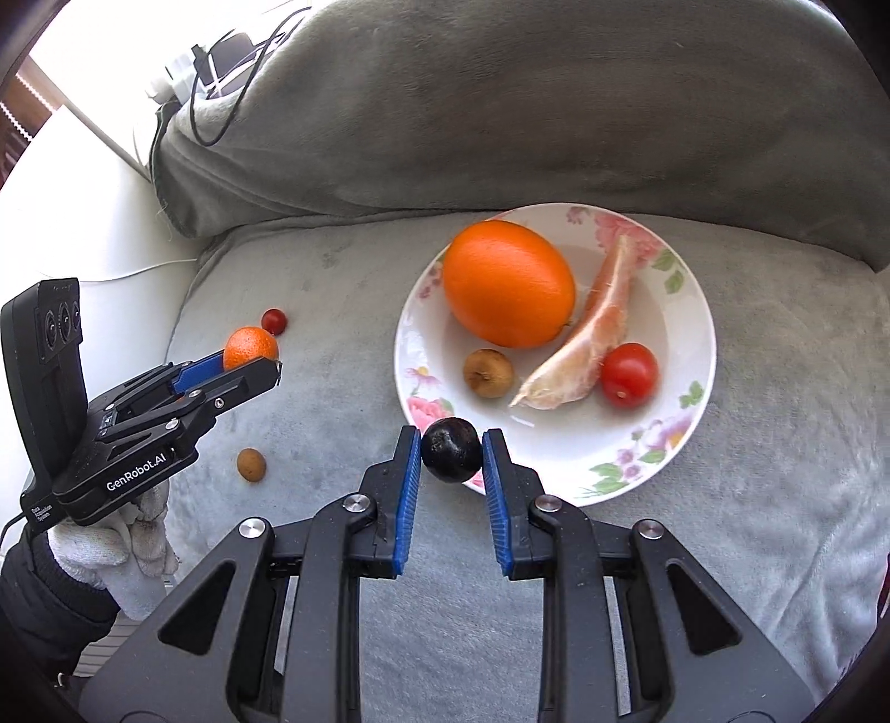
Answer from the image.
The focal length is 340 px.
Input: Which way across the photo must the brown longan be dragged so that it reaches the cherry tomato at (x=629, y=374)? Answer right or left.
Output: Right
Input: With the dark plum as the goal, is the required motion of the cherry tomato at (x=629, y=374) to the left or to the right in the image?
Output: Left
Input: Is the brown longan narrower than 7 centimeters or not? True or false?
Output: True
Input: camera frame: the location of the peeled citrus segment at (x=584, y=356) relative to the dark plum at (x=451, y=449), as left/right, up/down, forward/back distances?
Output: Right 6.4 centimeters, up 3.1 centimeters, forward 4.0 centimeters
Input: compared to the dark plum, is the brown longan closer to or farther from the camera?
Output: Farther
